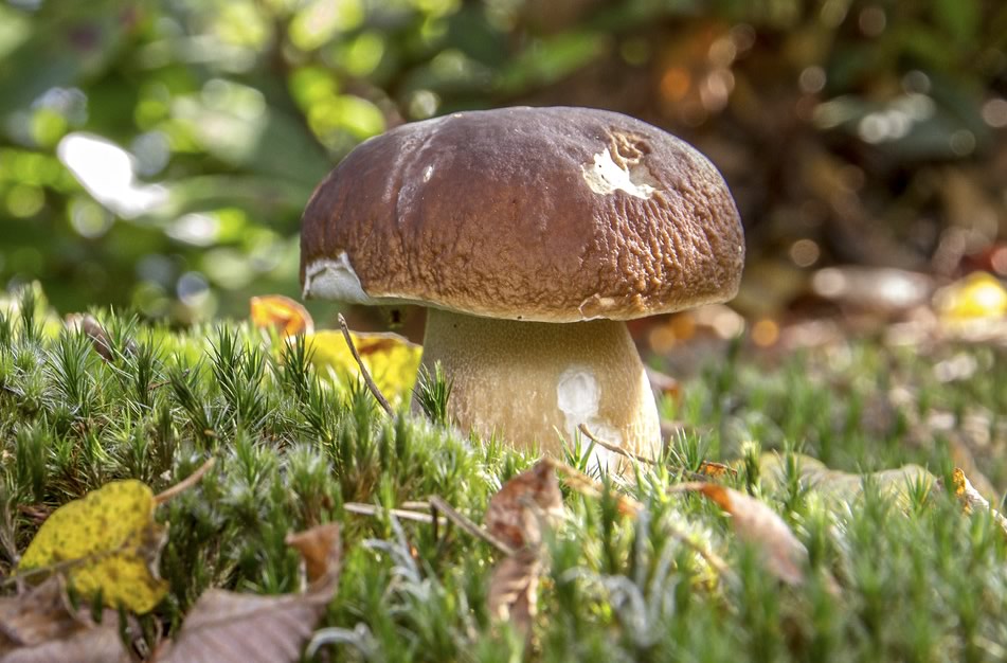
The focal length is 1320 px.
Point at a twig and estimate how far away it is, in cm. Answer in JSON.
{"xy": [635, 507], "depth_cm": 30.6}
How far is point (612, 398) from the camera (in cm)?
40.9
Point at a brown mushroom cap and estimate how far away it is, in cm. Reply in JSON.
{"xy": [523, 219], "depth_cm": 36.3}
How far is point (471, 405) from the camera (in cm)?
40.9
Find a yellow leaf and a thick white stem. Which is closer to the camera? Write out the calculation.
Yellow leaf: pixel (105, 545), depth ≈ 29.1 cm
Thick white stem: pixel (545, 381), depth ≈ 40.7 cm
Comparison: 29.1 < 40.7
Answer: yellow leaf
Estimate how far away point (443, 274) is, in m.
0.368
